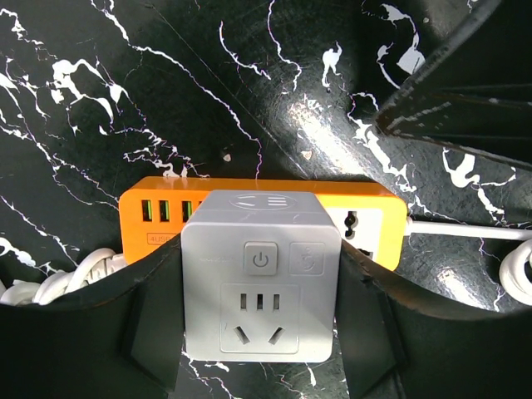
### If a line-scan sensor read this frame column by column starting from the left edge, which would it capture first, the orange power strip or the plug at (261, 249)?
the orange power strip

### Suppose the orange power strip gets nudged to the right in the picture; would it end up more centred?
yes

### Suppose the orange power strip and the plug were shifted, keeping their distances from the camera, so it looked straight through both. Which would be at the back, the orange power strip or the plug?
the orange power strip

### Which of the plug or the orange power strip could the wrist camera touch with a shorter straight move?
the plug

